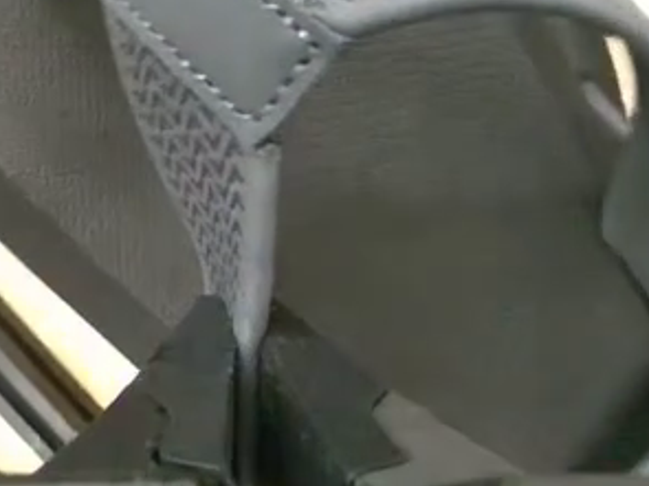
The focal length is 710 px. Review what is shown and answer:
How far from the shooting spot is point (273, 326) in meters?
0.09

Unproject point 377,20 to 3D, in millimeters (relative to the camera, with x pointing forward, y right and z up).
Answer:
(85, 6, 26)

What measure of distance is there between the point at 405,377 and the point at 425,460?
10.2cm

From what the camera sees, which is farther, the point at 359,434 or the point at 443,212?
the point at 443,212

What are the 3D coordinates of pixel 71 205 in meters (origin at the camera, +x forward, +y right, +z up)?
(0.132, -0.049, 0.007)

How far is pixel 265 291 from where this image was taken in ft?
0.30

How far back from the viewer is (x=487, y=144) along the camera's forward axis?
0.559 ft

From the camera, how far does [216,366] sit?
8.0 cm

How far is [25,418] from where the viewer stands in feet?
0.77

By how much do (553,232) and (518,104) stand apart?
0.101 ft

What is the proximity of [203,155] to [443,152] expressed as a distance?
8.3cm

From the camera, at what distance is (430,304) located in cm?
16.8

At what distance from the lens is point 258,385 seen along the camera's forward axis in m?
0.09

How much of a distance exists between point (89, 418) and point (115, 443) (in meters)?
0.20

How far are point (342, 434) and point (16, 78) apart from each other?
0.10 m

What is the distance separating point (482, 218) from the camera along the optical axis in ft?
0.56

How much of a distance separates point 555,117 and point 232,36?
11.2cm

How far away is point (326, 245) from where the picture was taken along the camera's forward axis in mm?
157

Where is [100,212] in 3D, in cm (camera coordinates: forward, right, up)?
(13.4, -4.4, 0.6)

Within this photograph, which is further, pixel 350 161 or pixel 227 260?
pixel 350 161

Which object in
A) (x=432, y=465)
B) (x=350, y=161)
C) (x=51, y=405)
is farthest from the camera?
(x=51, y=405)

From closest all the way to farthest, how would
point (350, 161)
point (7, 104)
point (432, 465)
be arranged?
1. point (432, 465)
2. point (7, 104)
3. point (350, 161)

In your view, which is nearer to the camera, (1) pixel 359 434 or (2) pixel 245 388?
(1) pixel 359 434
